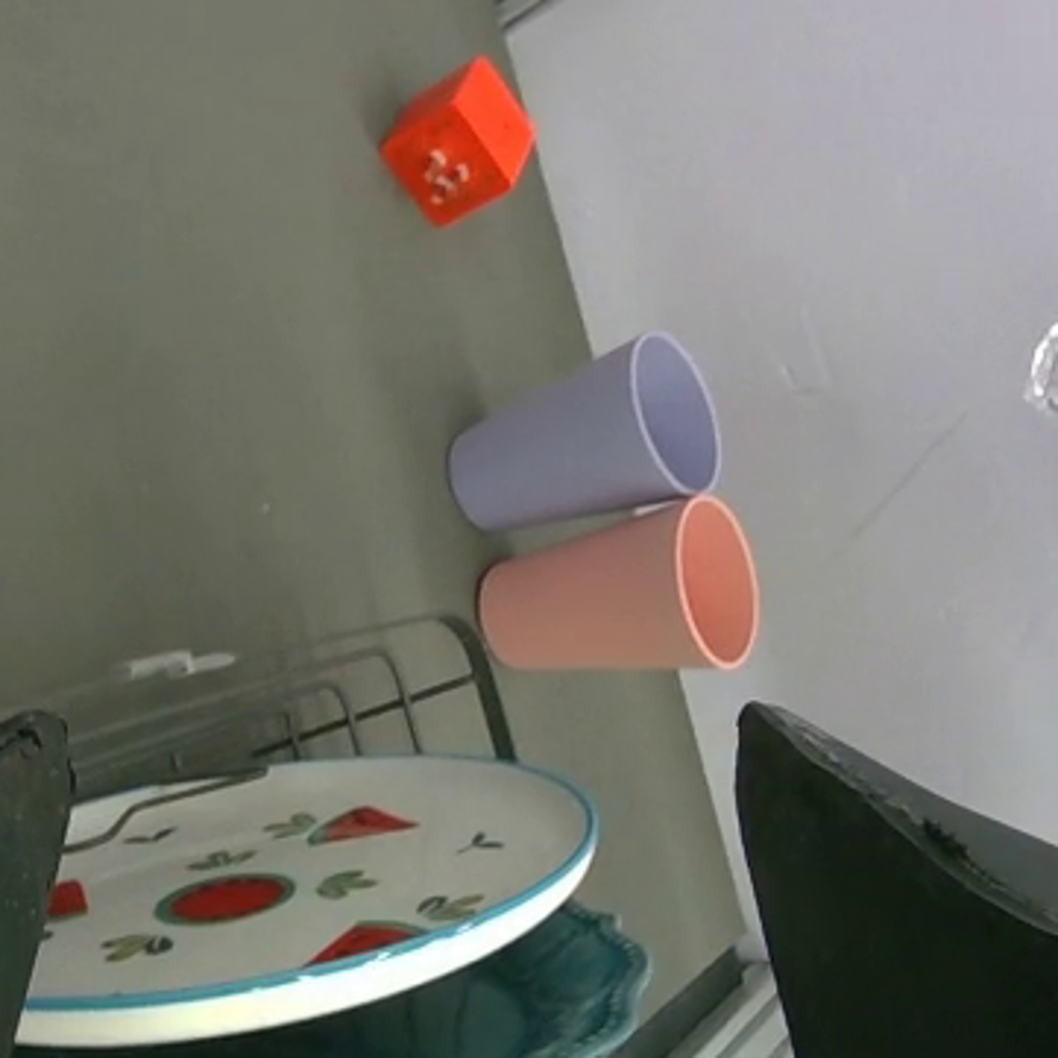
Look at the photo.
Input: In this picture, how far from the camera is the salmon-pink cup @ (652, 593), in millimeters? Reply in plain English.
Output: From where the picture was taken, the salmon-pink cup @ (652, 593) is about 545 millimeters away.
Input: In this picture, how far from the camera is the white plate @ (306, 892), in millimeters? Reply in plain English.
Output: From where the picture was taken, the white plate @ (306, 892) is about 325 millimeters away.
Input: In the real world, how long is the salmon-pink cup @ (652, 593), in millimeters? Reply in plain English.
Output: The length of the salmon-pink cup @ (652, 593) is about 143 millimeters.
